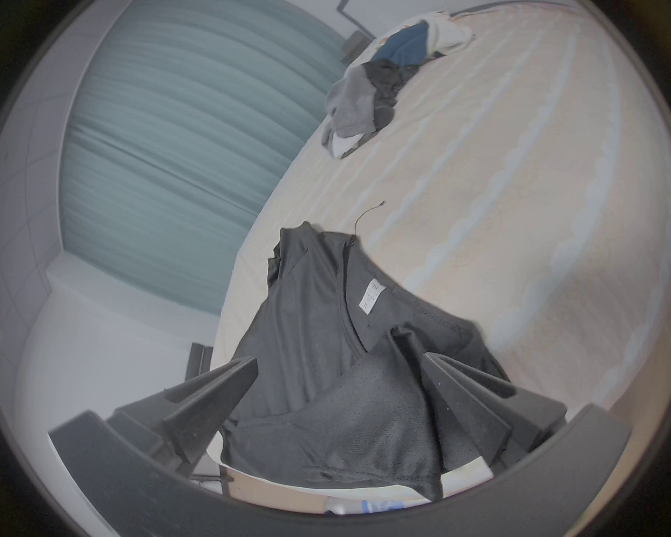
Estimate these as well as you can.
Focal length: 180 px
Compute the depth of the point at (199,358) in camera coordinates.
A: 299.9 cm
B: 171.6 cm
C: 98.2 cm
B
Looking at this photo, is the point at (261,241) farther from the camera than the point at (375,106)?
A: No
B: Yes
B
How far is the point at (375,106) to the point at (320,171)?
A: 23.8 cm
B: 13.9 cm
A
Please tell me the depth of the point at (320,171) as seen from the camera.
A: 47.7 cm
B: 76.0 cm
A
